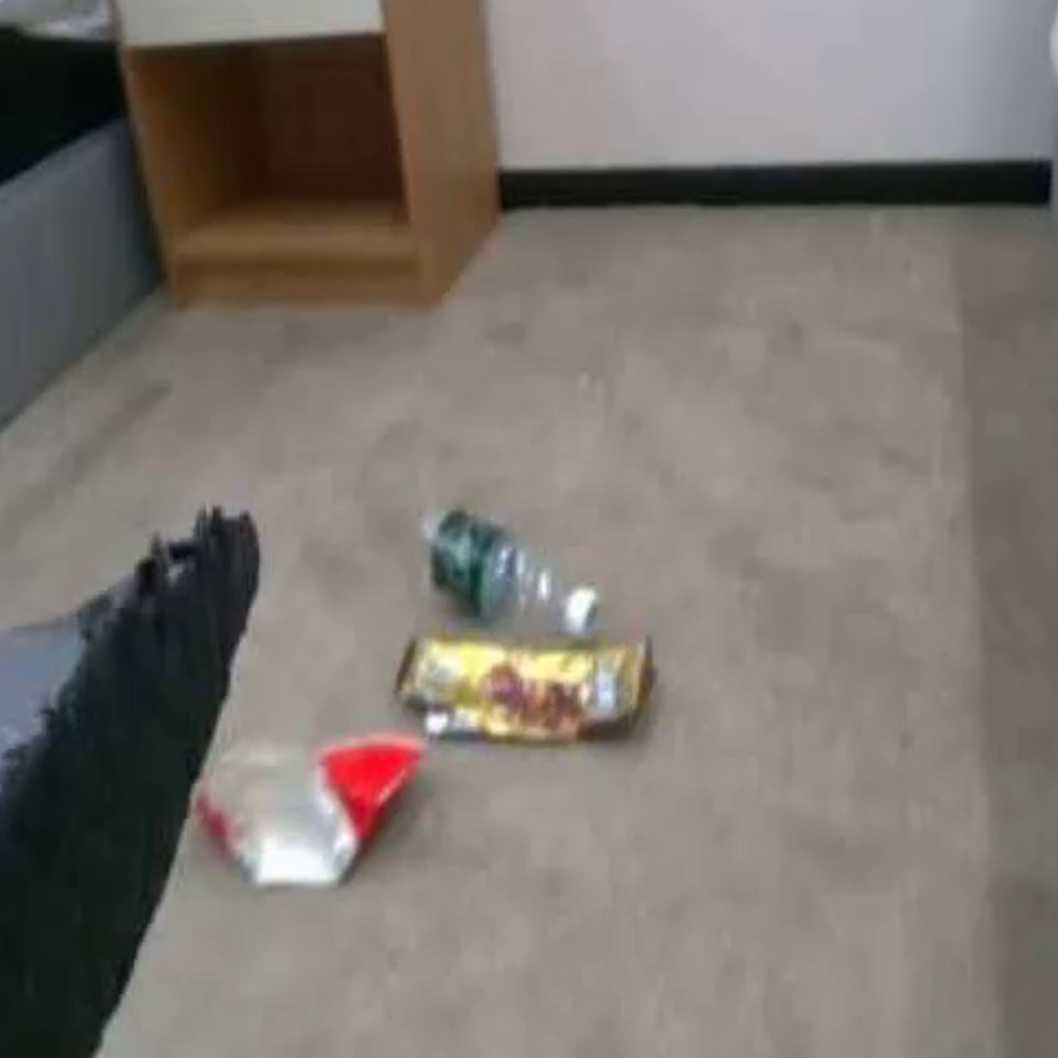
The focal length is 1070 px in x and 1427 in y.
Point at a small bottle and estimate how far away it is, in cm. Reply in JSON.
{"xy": [501, 584], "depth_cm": 91.4}
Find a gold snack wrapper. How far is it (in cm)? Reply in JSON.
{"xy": [488, 690], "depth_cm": 84.7}
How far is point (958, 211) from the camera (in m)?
1.53
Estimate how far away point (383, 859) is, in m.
0.75
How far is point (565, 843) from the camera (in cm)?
75.1
